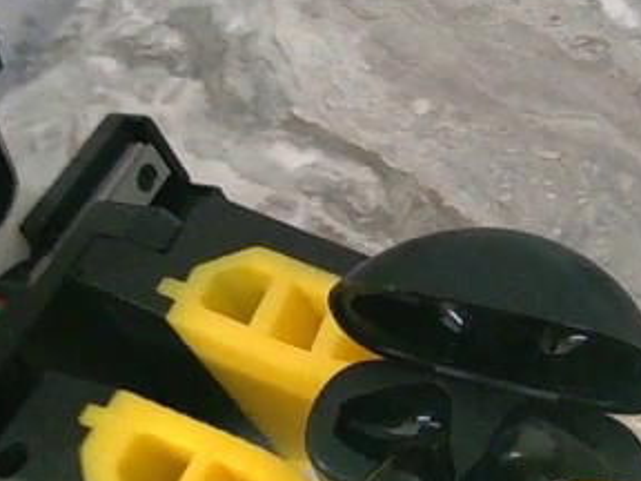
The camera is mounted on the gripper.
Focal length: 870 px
> Of pixel (481,81) and pixel (63,352), which is a longer way from the camera? Format: JSON
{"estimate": "pixel (481,81)"}
> depth from camera for pixel (472,335)
I need it in m. Format: JSON
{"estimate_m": 0.116}
> Find the depth of pixel (134,43). I need it in m. Format: JSON
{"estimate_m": 0.627}
> How far back from the lens is pixel (248,324), in m? Format: JSON
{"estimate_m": 0.144}
> distance from pixel (479,223) to pixel (248,324), in m? Format: JSON
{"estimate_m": 0.296}
> Find the real distance, not the image one, between pixel (472,335) and pixel (63,352). I need it in m. Format: JSON
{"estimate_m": 0.071}
> How much depth separates pixel (172,257) from pixel (479,223), in m? Format: JSON
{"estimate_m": 0.274}
> Now find how far pixel (481,81) is from pixel (134,43). I need it in m. Format: JSON
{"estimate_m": 0.284}
